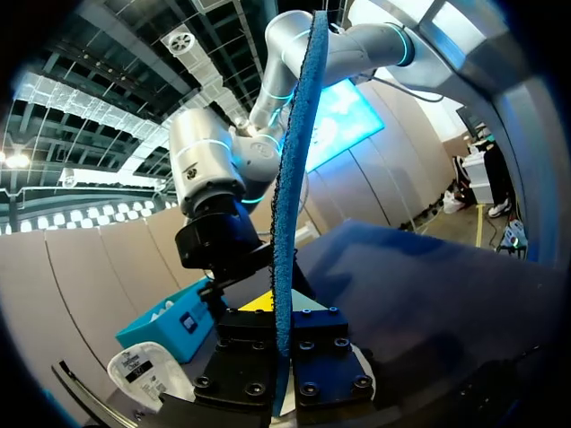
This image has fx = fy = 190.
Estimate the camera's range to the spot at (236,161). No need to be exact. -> Around 30 cm
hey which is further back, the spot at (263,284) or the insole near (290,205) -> The spot at (263,284)
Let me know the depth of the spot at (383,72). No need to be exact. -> Around 218 cm
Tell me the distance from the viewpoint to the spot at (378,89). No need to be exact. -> Around 188 cm
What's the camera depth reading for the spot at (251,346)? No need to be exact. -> Around 6 cm
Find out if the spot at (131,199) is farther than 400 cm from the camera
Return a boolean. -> True
